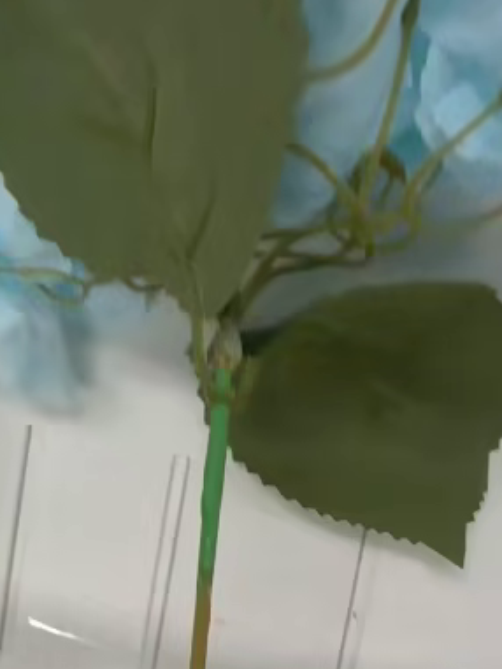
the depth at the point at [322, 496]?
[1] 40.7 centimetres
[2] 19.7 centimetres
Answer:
2
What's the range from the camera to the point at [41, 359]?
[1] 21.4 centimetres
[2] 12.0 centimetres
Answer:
1
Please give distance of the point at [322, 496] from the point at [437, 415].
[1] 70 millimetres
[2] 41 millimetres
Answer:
2
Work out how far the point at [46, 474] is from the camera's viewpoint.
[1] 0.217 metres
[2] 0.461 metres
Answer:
1
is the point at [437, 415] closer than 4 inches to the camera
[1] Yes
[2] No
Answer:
2
